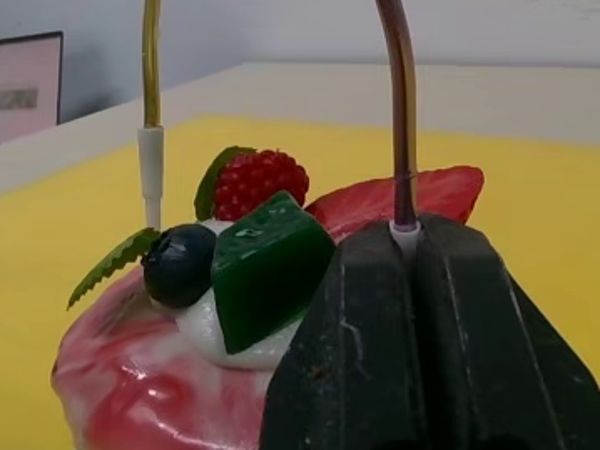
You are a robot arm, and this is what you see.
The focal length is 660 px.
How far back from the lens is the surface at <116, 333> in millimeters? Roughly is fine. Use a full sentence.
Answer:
Along the camera's viewing axis, the surface at <116, 333> is 133 mm out.
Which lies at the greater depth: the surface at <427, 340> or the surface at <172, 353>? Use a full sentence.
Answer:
Measured from the camera, the farther of the surface at <427, 340> and the surface at <172, 353> is the surface at <172, 353>.
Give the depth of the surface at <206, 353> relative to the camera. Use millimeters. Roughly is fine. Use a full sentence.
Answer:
The camera sees the surface at <206, 353> at a depth of 119 mm.
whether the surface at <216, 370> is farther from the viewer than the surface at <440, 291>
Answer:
Yes
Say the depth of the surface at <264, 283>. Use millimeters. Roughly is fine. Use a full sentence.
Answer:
The camera sees the surface at <264, 283> at a depth of 113 mm.
